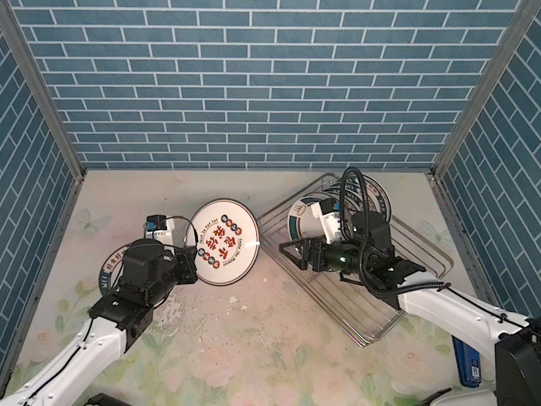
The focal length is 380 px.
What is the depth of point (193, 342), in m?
0.88
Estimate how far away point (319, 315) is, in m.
0.92
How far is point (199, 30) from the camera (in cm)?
91.6
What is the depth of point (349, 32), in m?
0.92
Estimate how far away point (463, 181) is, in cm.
115.7
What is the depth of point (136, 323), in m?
0.59
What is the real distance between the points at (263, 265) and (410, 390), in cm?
43.5
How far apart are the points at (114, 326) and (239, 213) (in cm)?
39.8
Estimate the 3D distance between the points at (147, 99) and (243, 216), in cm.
45.8
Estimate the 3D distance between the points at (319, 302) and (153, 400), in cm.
43.1
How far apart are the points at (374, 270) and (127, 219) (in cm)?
72.6
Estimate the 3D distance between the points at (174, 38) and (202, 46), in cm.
7.0
